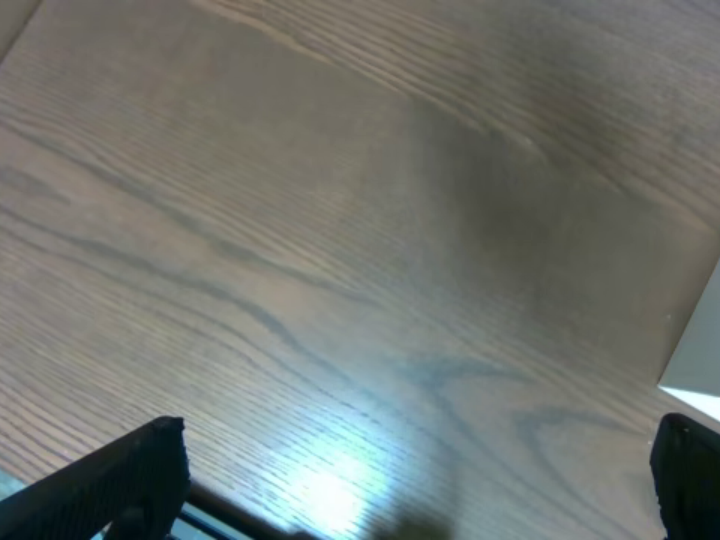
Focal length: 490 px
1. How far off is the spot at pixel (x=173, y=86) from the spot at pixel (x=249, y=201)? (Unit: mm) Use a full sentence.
The segment joining the spot at pixel (x=249, y=201) and the spot at pixel (x=173, y=86) has a length of 138 millimeters.
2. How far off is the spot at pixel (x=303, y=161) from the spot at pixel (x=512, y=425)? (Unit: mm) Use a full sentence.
The segment joining the spot at pixel (x=512, y=425) and the spot at pixel (x=303, y=161) has a length of 292 millimeters.
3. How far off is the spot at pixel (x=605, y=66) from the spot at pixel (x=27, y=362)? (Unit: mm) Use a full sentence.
The segment joining the spot at pixel (x=27, y=362) and the spot at pixel (x=605, y=66) has a length of 578 millimeters.
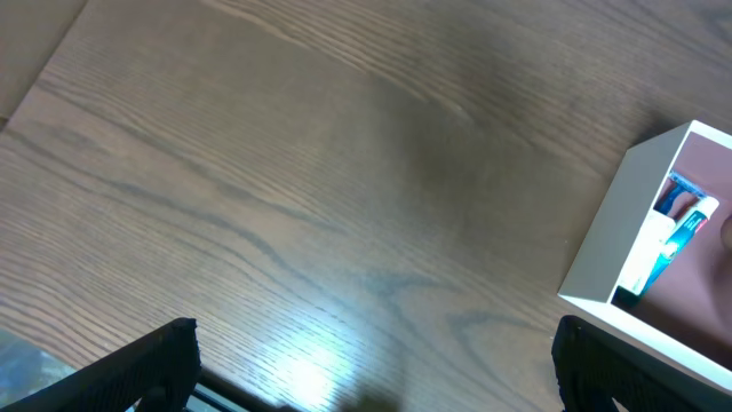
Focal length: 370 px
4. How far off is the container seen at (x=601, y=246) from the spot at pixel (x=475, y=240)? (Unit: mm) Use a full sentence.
The segment joining the spot at pixel (x=475, y=240) and the container seen at (x=601, y=246) has a length of 122 millimeters.
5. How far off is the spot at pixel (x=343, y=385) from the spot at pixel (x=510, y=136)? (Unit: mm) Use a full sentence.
The segment joining the spot at pixel (x=510, y=136) and the spot at pixel (x=343, y=385) has a length of 334 millimeters.
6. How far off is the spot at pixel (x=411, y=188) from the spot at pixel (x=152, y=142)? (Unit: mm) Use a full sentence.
The segment joining the spot at pixel (x=152, y=142) and the spot at pixel (x=411, y=188) has a length of 312 millimeters.
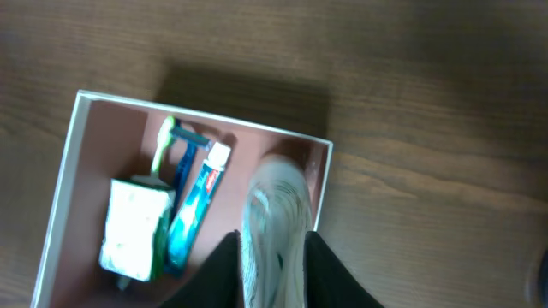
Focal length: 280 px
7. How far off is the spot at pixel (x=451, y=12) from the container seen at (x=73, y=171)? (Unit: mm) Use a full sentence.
The segment joining the container seen at (x=73, y=171) and the spot at pixel (x=451, y=12) has a length of 351 millimeters.
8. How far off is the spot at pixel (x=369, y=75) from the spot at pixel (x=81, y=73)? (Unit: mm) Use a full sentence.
The segment joining the spot at pixel (x=81, y=73) and the spot at pixel (x=369, y=75) has a length of 306 millimeters.
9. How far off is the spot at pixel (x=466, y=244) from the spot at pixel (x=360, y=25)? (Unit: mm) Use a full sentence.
The segment joining the spot at pixel (x=360, y=25) and the spot at pixel (x=466, y=244) has a length of 226 millimeters.
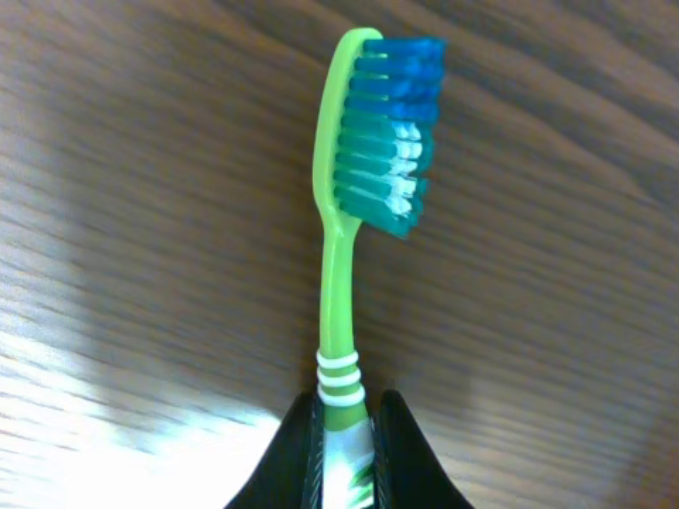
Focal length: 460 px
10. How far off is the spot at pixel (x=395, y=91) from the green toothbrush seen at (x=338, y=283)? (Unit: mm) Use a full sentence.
The segment joining the green toothbrush seen at (x=338, y=283) and the spot at pixel (x=395, y=91) has a length of 35 millimeters.
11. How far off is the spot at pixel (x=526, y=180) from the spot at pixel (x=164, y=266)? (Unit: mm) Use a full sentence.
The segment joining the spot at pixel (x=164, y=266) and the spot at pixel (x=526, y=180) has a length of 70 millimeters.
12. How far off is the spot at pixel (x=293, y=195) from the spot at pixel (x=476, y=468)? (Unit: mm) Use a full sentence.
The segment joining the spot at pixel (x=476, y=468) and the spot at pixel (x=293, y=195) has a length of 76 millimeters.
